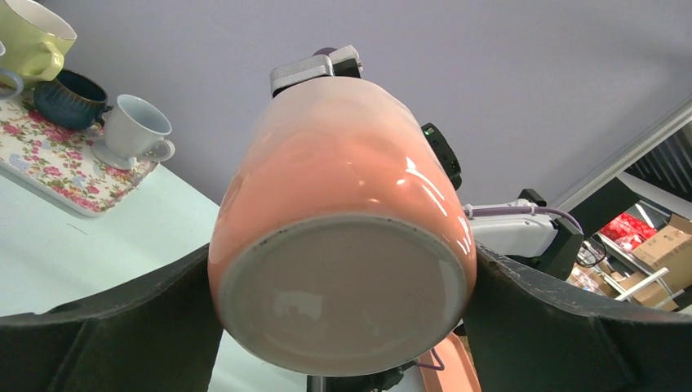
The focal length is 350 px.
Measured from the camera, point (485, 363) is 11.3 cm away.
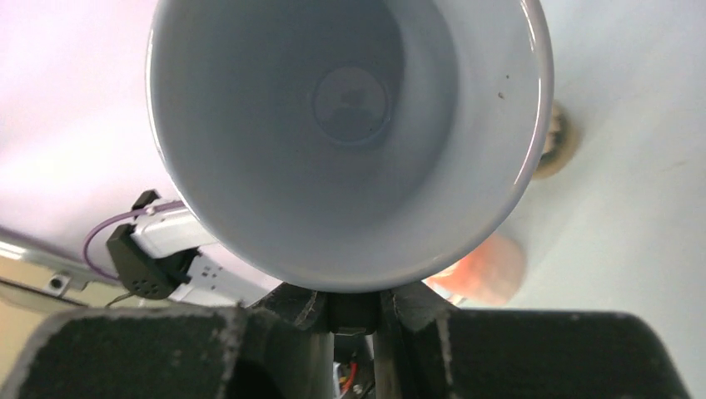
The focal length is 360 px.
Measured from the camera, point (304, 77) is 12.0 cm away.
